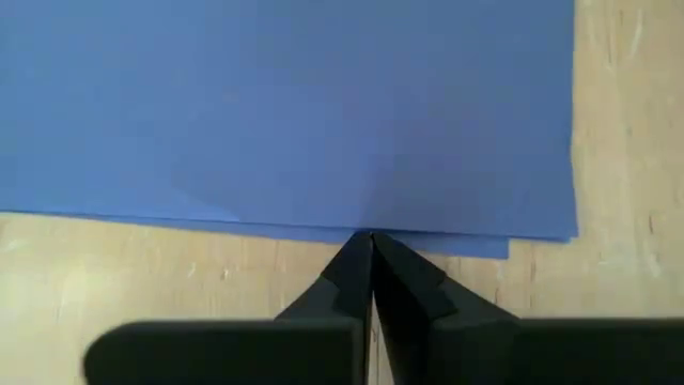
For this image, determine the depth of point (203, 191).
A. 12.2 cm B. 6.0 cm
A
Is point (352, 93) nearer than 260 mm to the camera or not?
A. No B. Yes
B
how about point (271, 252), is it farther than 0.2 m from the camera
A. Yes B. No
B
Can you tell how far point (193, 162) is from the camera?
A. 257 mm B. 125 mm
B
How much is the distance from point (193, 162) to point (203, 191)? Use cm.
1.2 cm.
